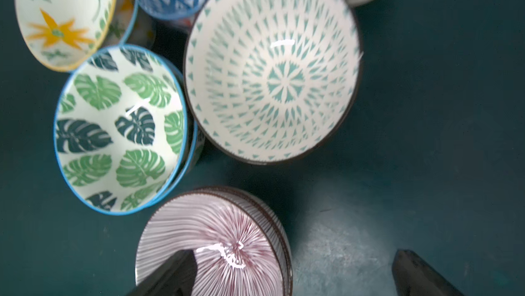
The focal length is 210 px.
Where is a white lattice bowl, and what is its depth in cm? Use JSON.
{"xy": [272, 63], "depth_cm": 18.5}
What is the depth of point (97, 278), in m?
0.25
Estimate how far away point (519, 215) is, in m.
0.17
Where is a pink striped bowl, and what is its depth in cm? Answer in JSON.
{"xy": [217, 221], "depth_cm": 16.7}
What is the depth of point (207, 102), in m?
0.16
